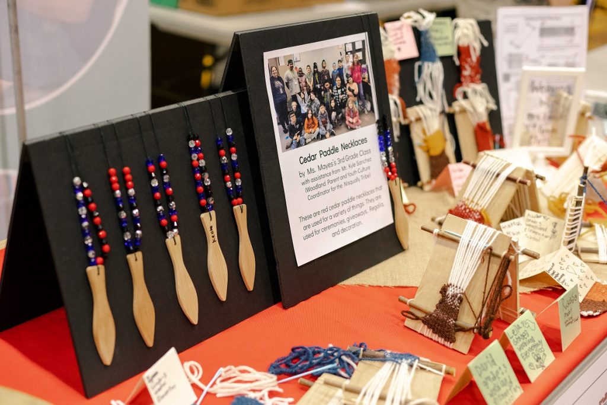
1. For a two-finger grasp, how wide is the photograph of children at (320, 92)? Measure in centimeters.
15.2 centimeters
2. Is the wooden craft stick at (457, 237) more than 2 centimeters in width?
No.
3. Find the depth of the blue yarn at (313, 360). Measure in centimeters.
Roughly 107.5 centimeters.
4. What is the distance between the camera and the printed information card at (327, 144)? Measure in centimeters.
Looks like 122.9 centimeters.
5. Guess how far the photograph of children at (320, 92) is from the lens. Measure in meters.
Estimated at 1.219 meters.
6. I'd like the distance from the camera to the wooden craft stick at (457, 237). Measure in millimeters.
1153 millimeters, roughly.
